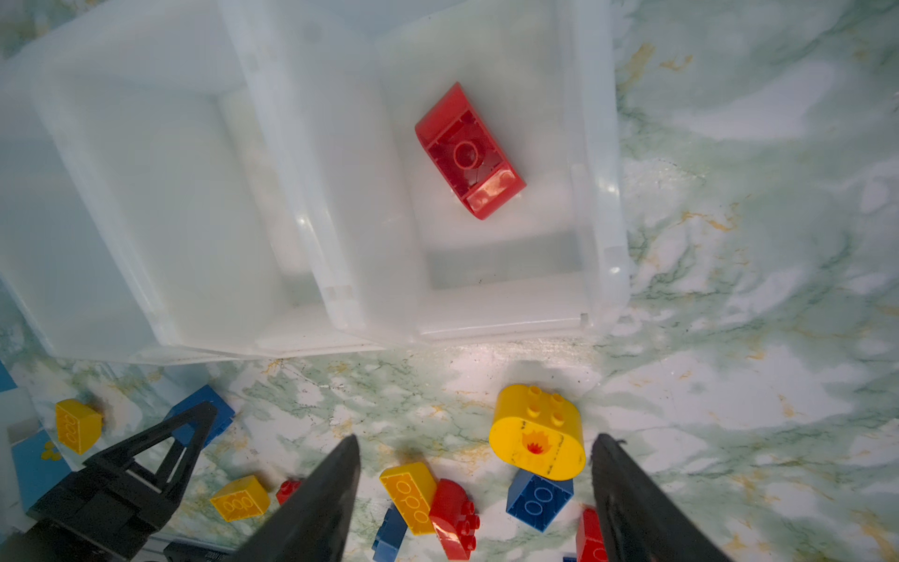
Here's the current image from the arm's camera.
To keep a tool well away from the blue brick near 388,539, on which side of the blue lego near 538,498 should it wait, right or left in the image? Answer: right
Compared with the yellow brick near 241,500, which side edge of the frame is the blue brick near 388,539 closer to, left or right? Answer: right
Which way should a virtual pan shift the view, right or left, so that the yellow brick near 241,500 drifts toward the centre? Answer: left
